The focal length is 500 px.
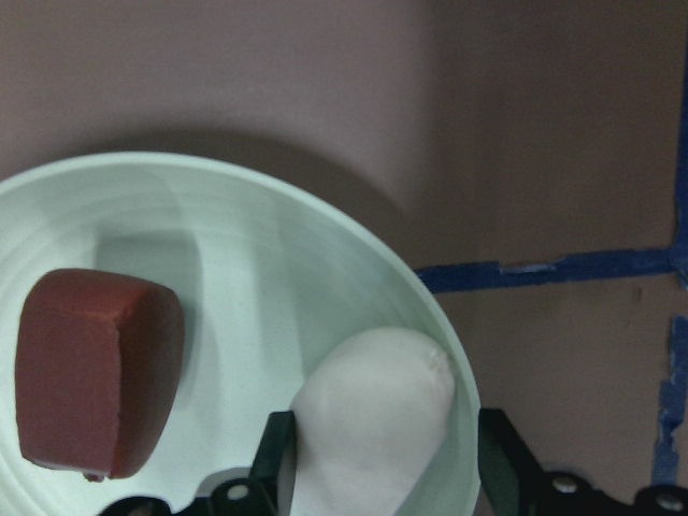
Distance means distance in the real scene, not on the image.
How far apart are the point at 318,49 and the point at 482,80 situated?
0.163 feet

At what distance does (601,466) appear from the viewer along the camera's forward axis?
0.620ft

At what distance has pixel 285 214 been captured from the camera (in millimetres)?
148

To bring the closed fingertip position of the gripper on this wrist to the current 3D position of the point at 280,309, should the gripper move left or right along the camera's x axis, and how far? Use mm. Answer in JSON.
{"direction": "left", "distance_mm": 35}

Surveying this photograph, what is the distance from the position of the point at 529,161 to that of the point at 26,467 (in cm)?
21.4

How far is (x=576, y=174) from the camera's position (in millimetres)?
157

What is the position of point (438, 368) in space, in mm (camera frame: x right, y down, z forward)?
(27, 31, 145)

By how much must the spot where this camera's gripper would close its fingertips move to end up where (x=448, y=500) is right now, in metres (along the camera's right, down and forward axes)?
(0.022, 0.023, 0.007)

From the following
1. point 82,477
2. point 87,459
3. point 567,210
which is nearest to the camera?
point 87,459

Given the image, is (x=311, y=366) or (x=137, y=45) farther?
(x=311, y=366)

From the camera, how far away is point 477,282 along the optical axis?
0.553 ft

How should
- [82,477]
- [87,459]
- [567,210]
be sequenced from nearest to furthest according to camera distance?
[87,459]
[567,210]
[82,477]

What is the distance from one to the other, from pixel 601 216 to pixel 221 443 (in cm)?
15.6

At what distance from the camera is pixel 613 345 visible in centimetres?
17.4

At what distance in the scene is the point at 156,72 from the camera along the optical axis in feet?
0.496

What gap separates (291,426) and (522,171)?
0.346ft

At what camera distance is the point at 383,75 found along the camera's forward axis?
15.0 centimetres

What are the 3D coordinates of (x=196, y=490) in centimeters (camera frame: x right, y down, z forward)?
(-5.9, 9.0, 19.4)

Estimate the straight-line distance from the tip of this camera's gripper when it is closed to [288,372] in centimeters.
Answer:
4.1

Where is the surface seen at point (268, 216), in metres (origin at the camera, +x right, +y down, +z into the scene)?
(-0.024, -0.013, 0.152)

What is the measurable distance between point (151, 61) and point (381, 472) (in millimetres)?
140

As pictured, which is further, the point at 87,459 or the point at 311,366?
the point at 311,366

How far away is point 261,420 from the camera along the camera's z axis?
18.4cm

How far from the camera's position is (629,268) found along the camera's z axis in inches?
6.51

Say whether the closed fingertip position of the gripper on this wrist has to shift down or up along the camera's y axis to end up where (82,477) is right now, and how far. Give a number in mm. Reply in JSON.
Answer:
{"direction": "down", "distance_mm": 27}

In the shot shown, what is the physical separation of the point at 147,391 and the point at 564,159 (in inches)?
5.70

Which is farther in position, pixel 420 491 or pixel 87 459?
pixel 420 491
